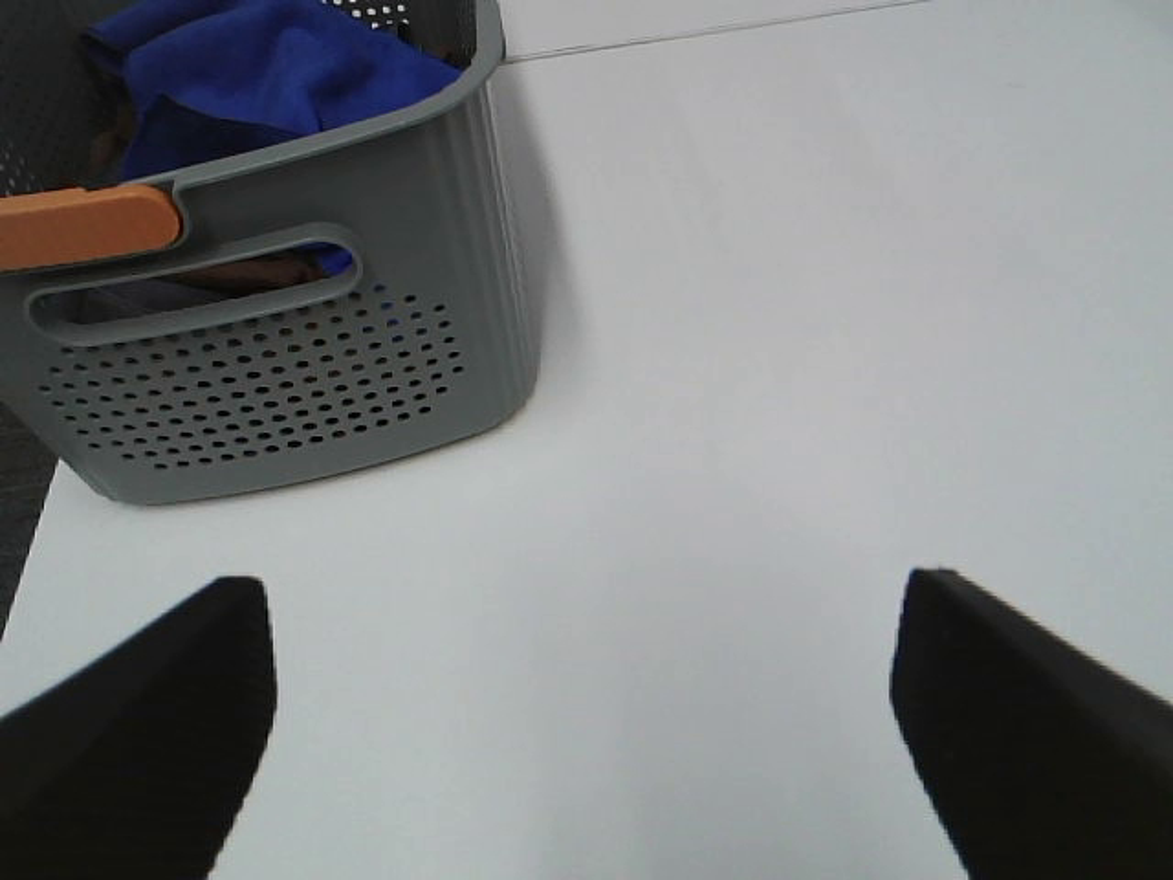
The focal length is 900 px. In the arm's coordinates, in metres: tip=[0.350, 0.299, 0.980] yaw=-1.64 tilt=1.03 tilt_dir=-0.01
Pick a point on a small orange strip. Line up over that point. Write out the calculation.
Small orange strip: pixel (83, 222)
Spot straight below the gripper: below the image
Offset right in the image ≈ -0.170 m
Offset up in the image ≈ 0.182 m
Image right, in the arm's axes = (cos(yaw), sin(yaw)) = (cos(-1.64), sin(-1.64)) = (-0.069, -0.998)
Image up, in the arm's axes = (-sin(yaw), cos(yaw)) = (0.998, -0.069)
Move = offset right * image right + offset up * image up = -0.170 * (-0.069, -0.998) + 0.182 * (0.998, -0.069) = (0.193, 0.157) m
Goal = tip + move = (0.350, 0.299) + (0.193, 0.157) = (0.543, 0.456) m
Length of the move = sqrt(0.193^2 + 0.157^2) = 0.249 m
Already lined up (within 0.02 m)? 0.249 >= 0.02, so no
